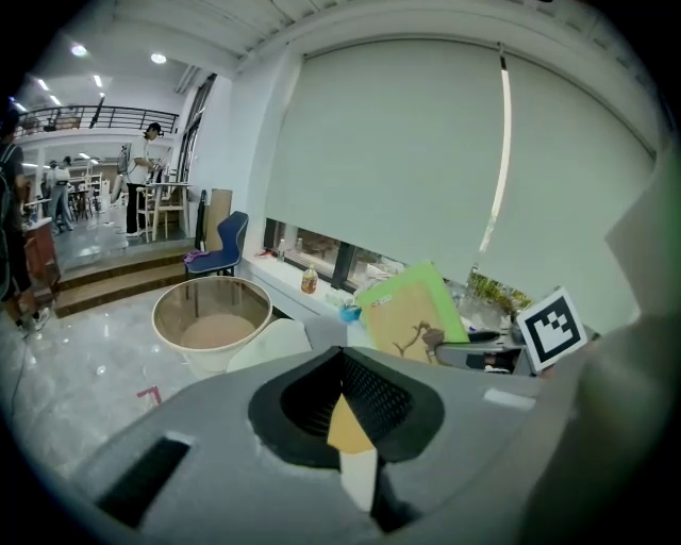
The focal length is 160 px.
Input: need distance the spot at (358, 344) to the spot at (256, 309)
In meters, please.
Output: ~0.651 meters
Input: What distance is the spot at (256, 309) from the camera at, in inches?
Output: ~36.6 inches
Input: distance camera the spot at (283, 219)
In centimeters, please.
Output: ~136.4 centimeters
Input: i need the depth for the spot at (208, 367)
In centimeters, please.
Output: ~54.1 centimeters
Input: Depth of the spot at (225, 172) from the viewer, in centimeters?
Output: ~141.0 centimeters
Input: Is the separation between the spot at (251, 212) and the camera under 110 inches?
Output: yes
